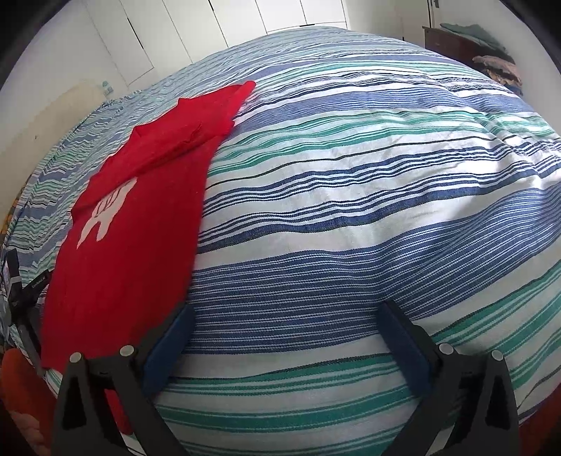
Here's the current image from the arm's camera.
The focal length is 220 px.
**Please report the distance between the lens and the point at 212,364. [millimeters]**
98 millimeters

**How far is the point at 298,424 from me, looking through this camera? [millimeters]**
71 millimeters

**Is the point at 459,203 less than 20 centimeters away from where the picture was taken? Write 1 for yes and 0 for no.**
1

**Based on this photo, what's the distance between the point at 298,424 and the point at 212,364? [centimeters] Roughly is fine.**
5 centimeters

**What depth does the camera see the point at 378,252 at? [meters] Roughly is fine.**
0.11 meters

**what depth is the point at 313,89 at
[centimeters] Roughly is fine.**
23 centimeters

